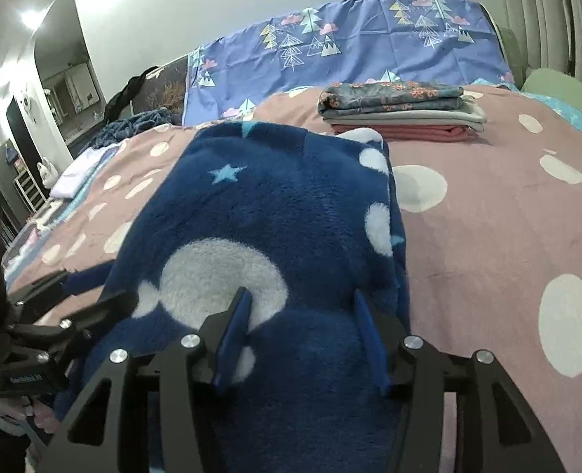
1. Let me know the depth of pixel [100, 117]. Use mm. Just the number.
2550
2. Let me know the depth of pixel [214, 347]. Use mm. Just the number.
78
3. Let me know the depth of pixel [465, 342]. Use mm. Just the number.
107
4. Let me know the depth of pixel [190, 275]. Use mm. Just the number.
131
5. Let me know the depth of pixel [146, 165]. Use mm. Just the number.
673
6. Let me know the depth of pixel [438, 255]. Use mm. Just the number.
154
